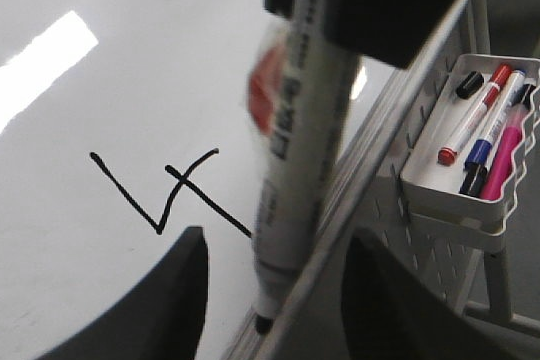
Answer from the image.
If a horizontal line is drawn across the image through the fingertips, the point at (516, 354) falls below it.
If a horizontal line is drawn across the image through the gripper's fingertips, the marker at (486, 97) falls above it.
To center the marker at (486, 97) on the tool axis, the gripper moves 0.22 m right and 0.08 m down.
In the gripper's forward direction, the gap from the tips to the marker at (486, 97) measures 0.38 m.
